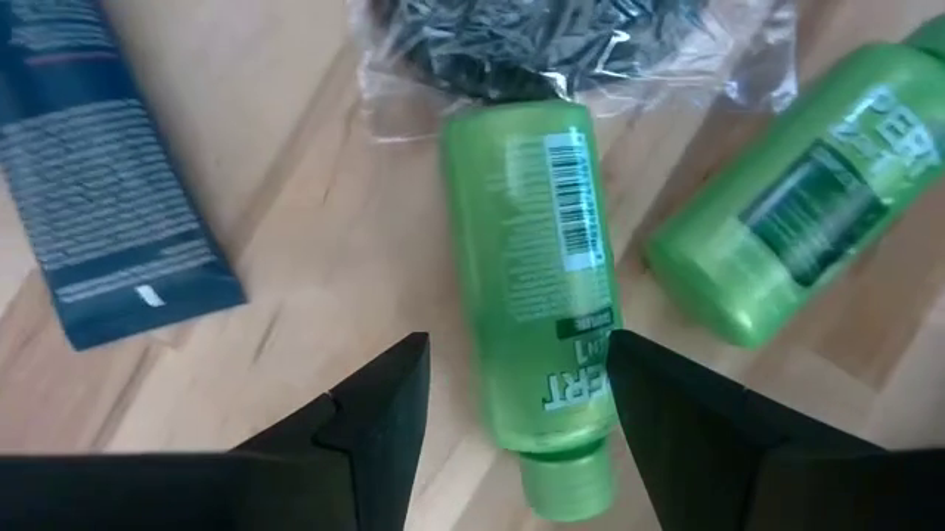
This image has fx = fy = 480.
**Question:** Suppose something hits the dark blue tube on the side opposite the green bottle at (535, 280). Does the dark blue tube move left or right in the image?
**Answer:** right

**Question:** If you ran np.fliplr on the photo, which side would the dark blue tube appear on, right or left?
**Answer:** right

**Question:** In a coordinate system for this image where y increases upward, would the dark blue tube get a higher y value than the green bottle at (535, 280)?
**Answer:** yes

